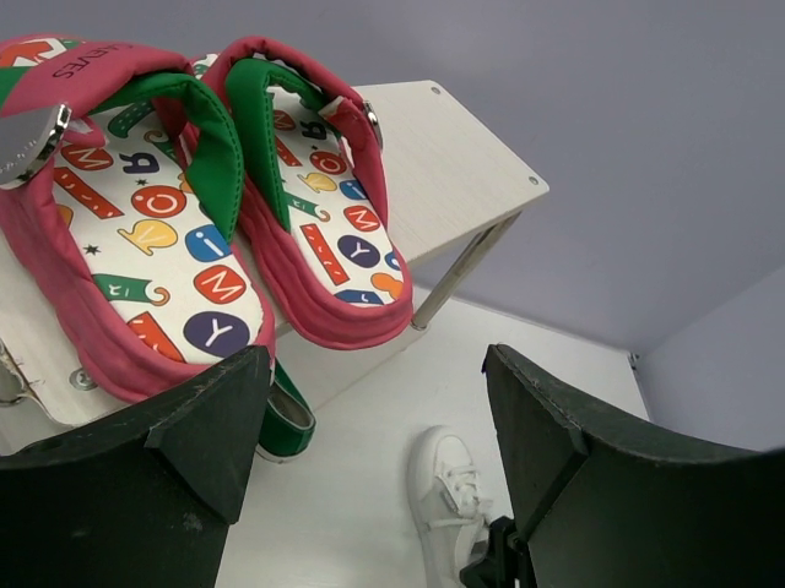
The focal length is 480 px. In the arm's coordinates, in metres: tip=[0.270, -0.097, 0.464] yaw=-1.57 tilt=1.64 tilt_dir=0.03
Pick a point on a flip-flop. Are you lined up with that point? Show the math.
Flip-flop: pixel (334, 270)
Spot straight below the gripper: (316, 436)
Error right in the image ≈ -0.001 m
Error up in the image ≈ 0.096 m
Image right, in the arm's axes = (cos(yaw), sin(yaw)) = (cos(-1.57), sin(-1.57)) = (0.001, -1.000)
Image up, in the arm's axes = (-sin(yaw), cos(yaw)) = (1.000, 0.001)
Move = error right × image right + error up × image up = -0.001 × (0.001, -1.000) + 0.096 × (1.000, 0.001) = (0.096, 0.001) m
Target = tip + move = (0.270, -0.097) + (0.096, 0.001) = (0.366, -0.096) m
Distance to move = √(0.096² + 0.001²) = 0.096 m
Lined up (within 0.02 m)? 0.096 ≥ 0.02, so no
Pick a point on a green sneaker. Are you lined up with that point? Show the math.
Green sneaker: pixel (290, 422)
Spot straight below the gripper: (316, 436)
Error right in the image ≈ 0.039 m, after correcting for the viewing angle (in raw pixels, the point is left of the landing spot)
Error up in the image ≈ 0.139 m
Image right, in the arm's axes = (cos(yaw), sin(yaw)) = (cos(-1.57), sin(-1.57)) = (0.001, -1.000)
Image up, in the arm's axes = (-sin(yaw), cos(yaw)) = (1.000, 0.001)
Move = error right × image right + error up × image up = 0.039 × (0.001, -1.000) + 0.139 × (1.000, 0.001) = (0.139, -0.039) m
Target = tip + move = (0.270, -0.097) + (0.139, -0.039) = (0.409, -0.136) m
Distance to move = √(0.139² + (-0.039)²) = 0.144 m
Lined up (within 0.02 m)? 0.144 ≥ 0.02, so no
